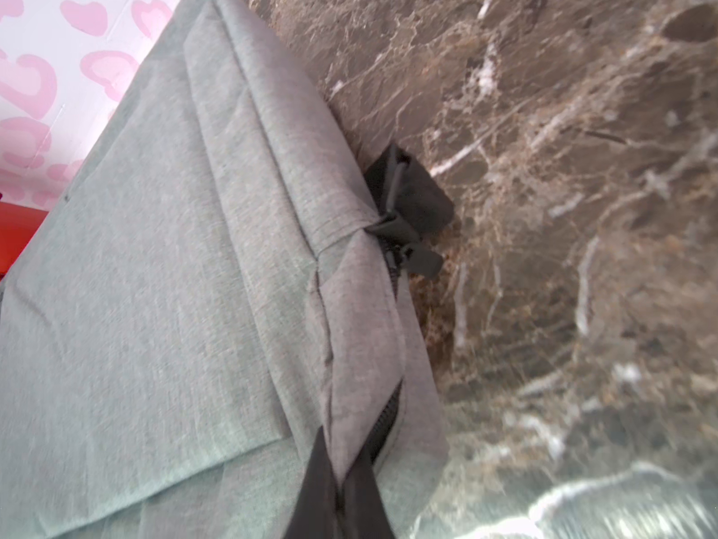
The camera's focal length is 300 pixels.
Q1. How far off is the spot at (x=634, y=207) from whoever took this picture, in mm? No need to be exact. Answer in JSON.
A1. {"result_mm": 145}

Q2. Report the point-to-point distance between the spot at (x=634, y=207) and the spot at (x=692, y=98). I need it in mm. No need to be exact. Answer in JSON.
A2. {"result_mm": 46}

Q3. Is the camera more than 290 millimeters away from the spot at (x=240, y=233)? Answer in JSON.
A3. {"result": false}

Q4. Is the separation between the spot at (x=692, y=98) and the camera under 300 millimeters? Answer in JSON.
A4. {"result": true}

